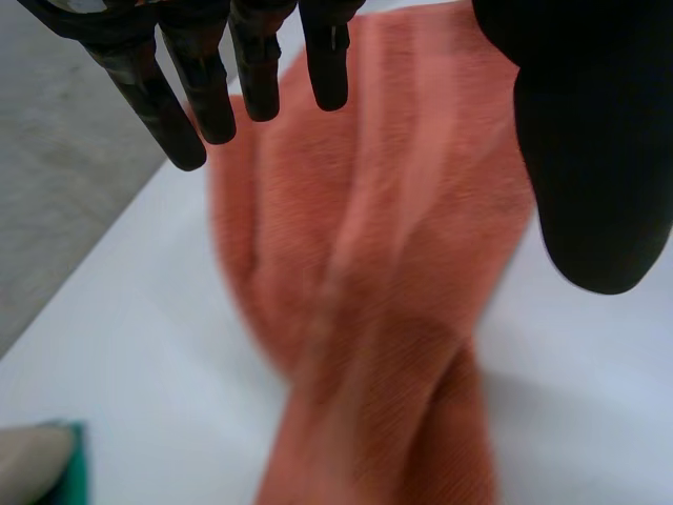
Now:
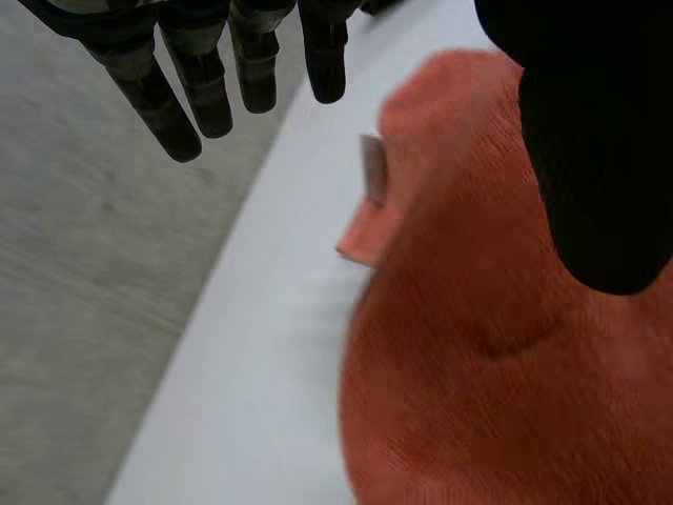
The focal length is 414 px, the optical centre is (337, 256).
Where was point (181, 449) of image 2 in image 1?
[92, 305]
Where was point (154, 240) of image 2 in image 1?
[103, 137]
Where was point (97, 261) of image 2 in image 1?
[47, 141]
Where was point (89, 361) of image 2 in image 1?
[24, 224]
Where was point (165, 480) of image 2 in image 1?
[74, 325]
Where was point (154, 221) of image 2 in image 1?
[106, 120]
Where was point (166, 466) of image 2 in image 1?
[77, 317]
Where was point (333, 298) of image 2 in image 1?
hidden
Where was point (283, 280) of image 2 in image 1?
[205, 194]
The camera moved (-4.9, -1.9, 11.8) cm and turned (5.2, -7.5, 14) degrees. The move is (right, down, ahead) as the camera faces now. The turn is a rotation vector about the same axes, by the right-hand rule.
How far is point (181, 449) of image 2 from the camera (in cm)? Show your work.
Match in image 1: (92, 305)
Lens distortion: small
Without the rotation = (92, 305) rotated by (-5.2, 7.5, -14) degrees = (178, 388)
Shift in y = 388 - 449 = -61 px
Pixels from centre = 388 - 256 = 132 px
Depth = (focal length × move down - pixels from centre × move ahead) / shift = (414 × (-1.9) - 132 × 11.8) / (-61) = (-786.6 - 1557.6) / (-61) = -2344.2 / (-61) = 38.4 cm
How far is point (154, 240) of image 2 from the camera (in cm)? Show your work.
Match in image 1: (103, 137)
Lens distortion: small
Without the rotation = (103, 137) rotated by (-5.2, 7.5, -14) degrees = (157, 231)
Shift in y = 231 - 240 = -9 px, too small to triangulate
Depth ≈ 53.1 cm
